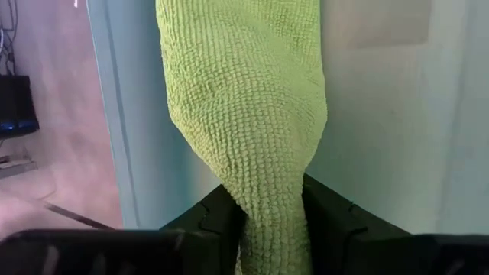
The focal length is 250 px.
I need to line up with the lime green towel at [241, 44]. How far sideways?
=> Something like 1.2 centimetres to the left.
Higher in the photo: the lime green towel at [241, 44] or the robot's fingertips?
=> The lime green towel at [241, 44] is higher in the photo.
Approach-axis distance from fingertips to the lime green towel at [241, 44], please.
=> Around 1.0 centimetres forward.
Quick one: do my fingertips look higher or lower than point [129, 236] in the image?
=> The fingertips are higher in the image.
